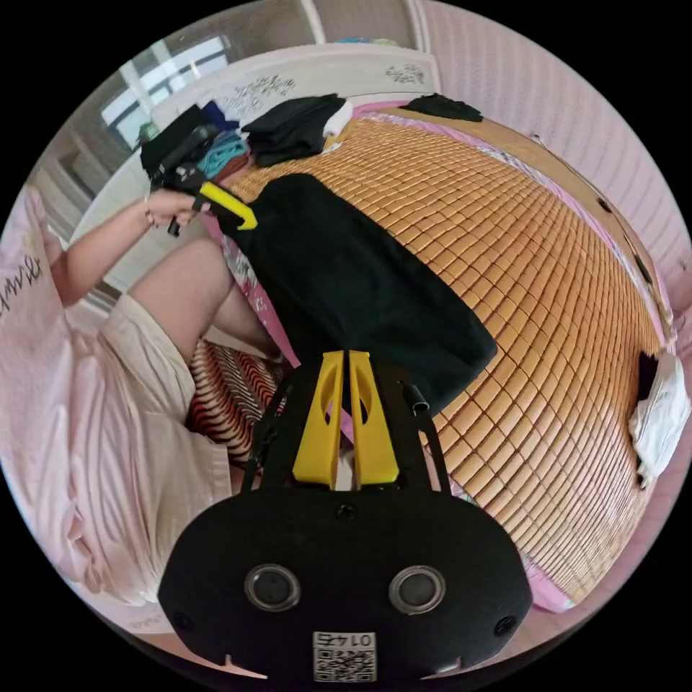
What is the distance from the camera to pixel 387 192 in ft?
1.173

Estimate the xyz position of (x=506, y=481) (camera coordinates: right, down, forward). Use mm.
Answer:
(215, 172, 186)

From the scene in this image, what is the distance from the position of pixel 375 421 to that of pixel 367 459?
0.017 m

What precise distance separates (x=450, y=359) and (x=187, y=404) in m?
0.399

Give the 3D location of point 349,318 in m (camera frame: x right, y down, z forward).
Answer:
(0.005, -0.044, 0.255)

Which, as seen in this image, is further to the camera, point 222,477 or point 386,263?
point 386,263

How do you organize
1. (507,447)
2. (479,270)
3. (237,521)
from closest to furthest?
(237,521) < (507,447) < (479,270)

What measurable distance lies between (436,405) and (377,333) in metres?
0.112

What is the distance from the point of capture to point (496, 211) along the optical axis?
1.004 feet

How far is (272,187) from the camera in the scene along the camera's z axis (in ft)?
1.194

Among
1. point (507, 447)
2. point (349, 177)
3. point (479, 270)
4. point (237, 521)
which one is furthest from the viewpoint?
point (349, 177)

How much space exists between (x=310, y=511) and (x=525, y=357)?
0.327 meters

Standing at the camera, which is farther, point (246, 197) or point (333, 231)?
point (246, 197)

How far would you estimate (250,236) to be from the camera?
349 mm

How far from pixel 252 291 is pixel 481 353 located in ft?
1.338

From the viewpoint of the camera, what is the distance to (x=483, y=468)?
0.201m

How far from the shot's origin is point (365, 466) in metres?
0.061

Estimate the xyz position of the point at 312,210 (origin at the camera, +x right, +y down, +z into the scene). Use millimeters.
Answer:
(-64, -269, 324)

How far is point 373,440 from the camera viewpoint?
0.228ft

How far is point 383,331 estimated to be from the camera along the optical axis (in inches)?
9.70

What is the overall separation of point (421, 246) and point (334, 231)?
0.491 feet

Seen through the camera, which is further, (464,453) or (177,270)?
(177,270)

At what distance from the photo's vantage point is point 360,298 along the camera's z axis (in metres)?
0.261
